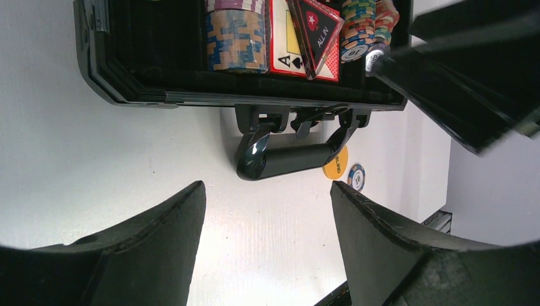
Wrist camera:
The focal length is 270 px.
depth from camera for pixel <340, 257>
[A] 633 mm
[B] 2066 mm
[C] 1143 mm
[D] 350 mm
[D]
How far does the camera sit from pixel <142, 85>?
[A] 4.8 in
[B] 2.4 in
[A]
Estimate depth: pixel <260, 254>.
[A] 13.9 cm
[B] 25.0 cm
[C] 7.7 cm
[B]
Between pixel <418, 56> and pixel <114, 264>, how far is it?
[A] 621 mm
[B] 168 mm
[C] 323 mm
[B]
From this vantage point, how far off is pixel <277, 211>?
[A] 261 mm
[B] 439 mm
[A]
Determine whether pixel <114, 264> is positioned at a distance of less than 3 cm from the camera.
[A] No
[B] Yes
[A]
